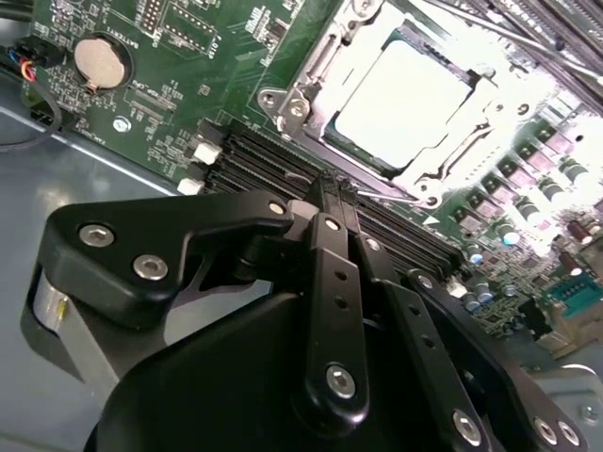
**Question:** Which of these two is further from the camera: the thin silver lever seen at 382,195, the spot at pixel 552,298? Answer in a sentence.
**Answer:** The spot at pixel 552,298 is further away.

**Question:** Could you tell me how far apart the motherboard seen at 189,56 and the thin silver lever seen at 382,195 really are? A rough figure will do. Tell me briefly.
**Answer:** approx 4 inches

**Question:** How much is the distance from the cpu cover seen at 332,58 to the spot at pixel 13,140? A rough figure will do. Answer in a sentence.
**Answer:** My estimate is 6 inches.

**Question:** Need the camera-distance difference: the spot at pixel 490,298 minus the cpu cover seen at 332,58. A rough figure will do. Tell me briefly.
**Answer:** 3 inches more distance.

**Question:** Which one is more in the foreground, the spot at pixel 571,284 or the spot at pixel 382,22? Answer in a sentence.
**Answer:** The spot at pixel 382,22 is nearer the lens.

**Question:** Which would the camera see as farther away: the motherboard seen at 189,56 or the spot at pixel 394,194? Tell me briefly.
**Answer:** Looks like the spot at pixel 394,194.

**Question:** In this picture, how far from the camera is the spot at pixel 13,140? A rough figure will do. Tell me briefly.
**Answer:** 6 inches, roughly.

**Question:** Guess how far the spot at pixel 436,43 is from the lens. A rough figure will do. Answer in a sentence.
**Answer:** It's roughly 6 inches from the lens.

